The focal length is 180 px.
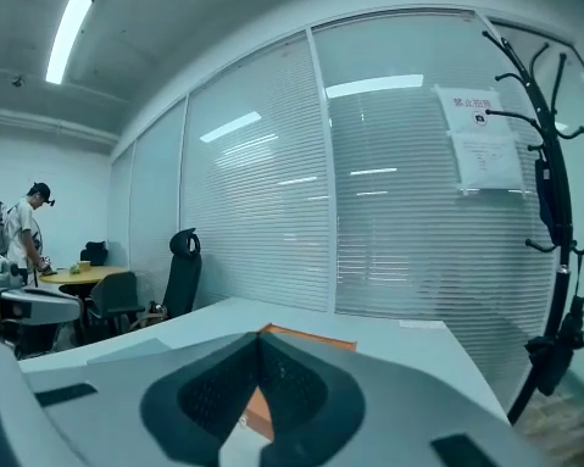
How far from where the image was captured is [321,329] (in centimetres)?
63.6

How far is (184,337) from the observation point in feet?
1.625

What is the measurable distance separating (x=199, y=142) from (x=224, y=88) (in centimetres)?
45.3

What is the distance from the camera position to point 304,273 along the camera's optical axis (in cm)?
85.8

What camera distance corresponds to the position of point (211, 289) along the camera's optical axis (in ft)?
3.571

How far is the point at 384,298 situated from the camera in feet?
2.381

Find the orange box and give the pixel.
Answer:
[321,338]

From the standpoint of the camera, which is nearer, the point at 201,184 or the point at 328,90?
the point at 328,90

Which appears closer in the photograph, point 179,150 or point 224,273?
point 224,273

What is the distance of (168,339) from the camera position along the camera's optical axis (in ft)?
1.513

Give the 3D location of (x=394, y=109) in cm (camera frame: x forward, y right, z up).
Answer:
(71.1, 47.6, 54.7)

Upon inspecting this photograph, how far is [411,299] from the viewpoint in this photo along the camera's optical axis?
68.4cm

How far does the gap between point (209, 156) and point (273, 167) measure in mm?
538

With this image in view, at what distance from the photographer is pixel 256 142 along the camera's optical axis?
976 mm

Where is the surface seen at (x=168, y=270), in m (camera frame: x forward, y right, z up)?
(1.288, -1.008, -0.305)

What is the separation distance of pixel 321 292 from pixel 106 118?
169.76 inches

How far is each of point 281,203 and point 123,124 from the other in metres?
3.266

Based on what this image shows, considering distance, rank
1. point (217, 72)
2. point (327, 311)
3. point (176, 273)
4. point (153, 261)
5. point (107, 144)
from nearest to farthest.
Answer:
point (327, 311) < point (176, 273) < point (217, 72) < point (153, 261) < point (107, 144)
